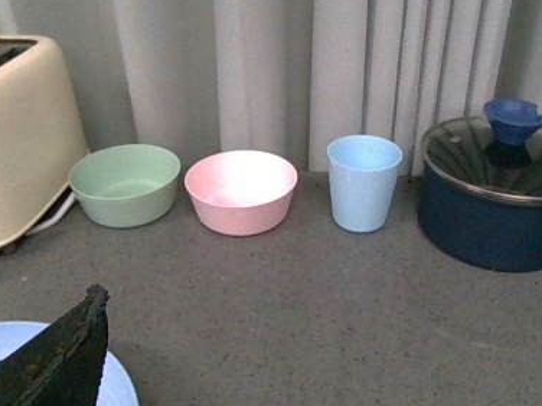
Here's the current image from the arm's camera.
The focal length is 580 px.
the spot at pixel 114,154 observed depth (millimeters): 668
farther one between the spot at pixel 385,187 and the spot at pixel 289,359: spot at pixel 385,187
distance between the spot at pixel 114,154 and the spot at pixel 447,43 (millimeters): 390
